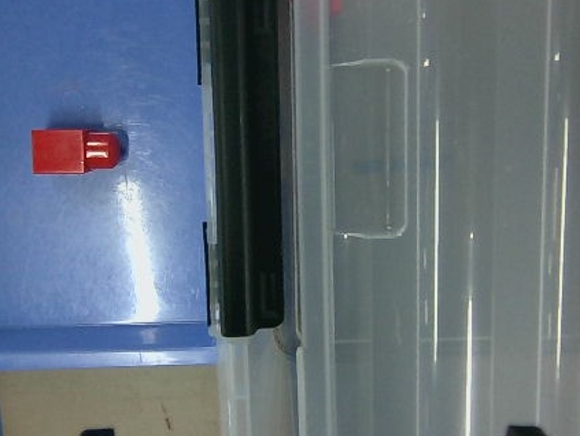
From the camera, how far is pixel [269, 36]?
303 millimetres from the camera.

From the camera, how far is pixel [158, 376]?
496 millimetres from the camera.

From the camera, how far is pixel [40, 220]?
474 millimetres from the camera.

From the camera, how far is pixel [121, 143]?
466 millimetres from the camera.

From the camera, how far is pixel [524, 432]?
142 millimetres from the camera.

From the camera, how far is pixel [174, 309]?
488 millimetres from the camera.

